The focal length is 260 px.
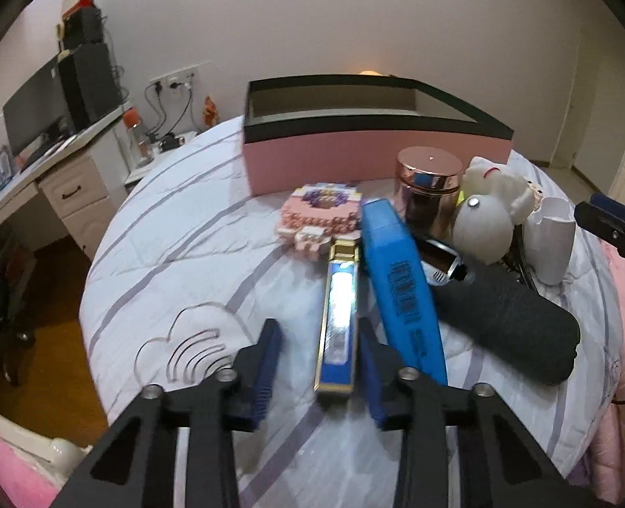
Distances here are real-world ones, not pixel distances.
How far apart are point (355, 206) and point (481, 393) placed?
0.12 m

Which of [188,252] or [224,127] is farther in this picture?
[224,127]

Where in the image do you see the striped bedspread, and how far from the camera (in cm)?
(175, 244), 16.2 cm

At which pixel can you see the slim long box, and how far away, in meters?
(338, 315), 0.110 meters

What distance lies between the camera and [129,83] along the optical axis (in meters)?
0.80

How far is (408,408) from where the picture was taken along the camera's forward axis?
6.3cm

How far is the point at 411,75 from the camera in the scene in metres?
1.16

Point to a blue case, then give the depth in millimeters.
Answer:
[398,286], 110 millimeters

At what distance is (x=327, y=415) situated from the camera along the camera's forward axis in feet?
0.30

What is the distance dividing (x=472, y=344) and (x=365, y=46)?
1.45 m

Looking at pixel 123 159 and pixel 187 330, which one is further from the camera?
pixel 123 159

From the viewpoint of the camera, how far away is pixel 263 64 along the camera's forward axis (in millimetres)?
980

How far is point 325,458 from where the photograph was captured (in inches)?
3.06

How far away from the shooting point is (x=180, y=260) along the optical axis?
0.15 m

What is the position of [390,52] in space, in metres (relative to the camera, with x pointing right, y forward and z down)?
(0.420, 1.041, -1.104)

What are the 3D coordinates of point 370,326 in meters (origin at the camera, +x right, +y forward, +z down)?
(0.025, 0.107, 0.031)

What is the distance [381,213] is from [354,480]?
0.417 feet

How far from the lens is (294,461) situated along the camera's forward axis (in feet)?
0.25

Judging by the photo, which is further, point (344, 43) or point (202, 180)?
point (344, 43)

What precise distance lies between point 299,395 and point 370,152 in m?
0.18
